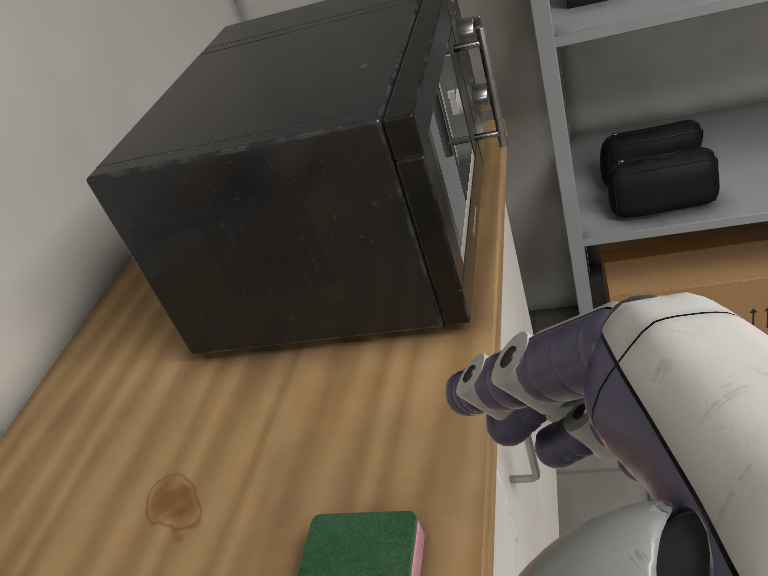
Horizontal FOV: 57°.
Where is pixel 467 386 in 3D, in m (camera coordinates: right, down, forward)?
(0.024, 0.028, 0.200)

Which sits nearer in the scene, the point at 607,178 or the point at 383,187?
the point at 383,187

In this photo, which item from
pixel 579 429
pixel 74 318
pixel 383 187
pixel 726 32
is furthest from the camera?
pixel 726 32

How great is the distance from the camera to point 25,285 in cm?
96.4

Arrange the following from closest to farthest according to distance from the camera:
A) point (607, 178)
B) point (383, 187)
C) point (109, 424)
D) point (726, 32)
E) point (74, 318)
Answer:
1. point (383, 187)
2. point (109, 424)
3. point (74, 318)
4. point (607, 178)
5. point (726, 32)

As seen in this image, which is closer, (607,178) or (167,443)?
(167,443)

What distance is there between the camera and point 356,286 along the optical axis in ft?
2.544

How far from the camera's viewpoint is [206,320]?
2.767ft

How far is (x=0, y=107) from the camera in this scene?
0.962m

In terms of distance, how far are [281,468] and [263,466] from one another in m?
0.022

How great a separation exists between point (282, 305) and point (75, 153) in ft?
1.674

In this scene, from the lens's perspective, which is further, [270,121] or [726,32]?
[726,32]

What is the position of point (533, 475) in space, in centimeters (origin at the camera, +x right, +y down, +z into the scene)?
(18.9, 23.7, 90.0)

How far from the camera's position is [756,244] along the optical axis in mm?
1544

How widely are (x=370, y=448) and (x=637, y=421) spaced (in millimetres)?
611

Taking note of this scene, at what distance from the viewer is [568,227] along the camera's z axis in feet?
4.664

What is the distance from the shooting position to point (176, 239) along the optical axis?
77.1cm

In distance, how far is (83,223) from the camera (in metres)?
1.090

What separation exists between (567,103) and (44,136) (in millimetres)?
1192

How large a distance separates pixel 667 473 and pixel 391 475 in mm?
591

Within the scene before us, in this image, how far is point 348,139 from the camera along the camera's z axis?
663mm

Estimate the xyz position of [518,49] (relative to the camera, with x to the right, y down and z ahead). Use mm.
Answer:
(315, -558, 1665)

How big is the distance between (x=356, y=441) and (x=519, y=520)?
13.82 inches
